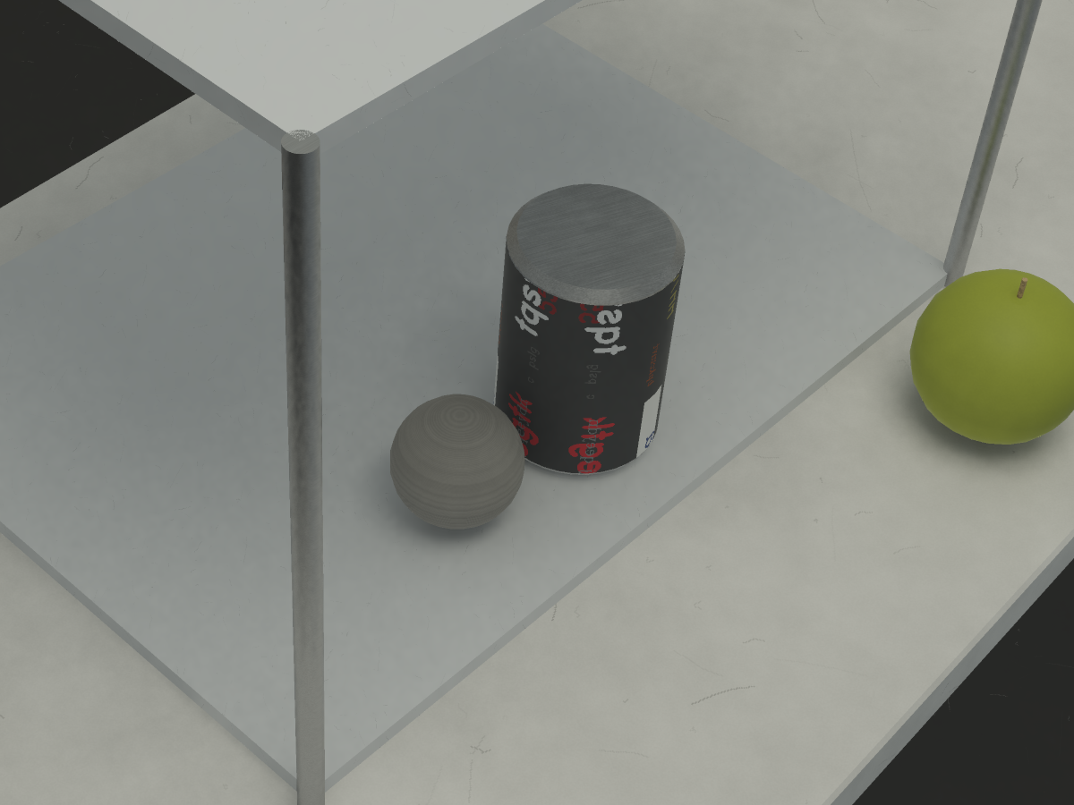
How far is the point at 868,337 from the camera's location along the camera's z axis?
991 mm

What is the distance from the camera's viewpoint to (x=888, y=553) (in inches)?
35.77

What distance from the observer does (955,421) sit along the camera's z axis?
36.69 inches

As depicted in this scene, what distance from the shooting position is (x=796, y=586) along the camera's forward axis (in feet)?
2.926

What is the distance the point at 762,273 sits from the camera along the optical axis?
3.341 ft

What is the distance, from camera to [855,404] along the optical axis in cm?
97.1

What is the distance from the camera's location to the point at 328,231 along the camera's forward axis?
101.8 centimetres

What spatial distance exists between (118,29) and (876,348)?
1.610 ft

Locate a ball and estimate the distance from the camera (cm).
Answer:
[456, 461], 85.0 cm

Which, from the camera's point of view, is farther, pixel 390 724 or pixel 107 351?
pixel 107 351

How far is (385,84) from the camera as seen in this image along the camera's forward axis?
23.25 inches

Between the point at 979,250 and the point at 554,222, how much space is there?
0.939ft

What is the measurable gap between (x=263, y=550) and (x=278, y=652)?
54mm

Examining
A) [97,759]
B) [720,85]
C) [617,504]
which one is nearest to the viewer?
[97,759]

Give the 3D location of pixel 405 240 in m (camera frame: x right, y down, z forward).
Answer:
(-0.064, -0.079, 1.017)

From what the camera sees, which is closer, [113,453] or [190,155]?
[113,453]

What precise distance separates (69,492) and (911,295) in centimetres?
41.0

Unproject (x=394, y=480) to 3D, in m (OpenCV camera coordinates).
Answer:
(-0.059, 0.033, 0.870)
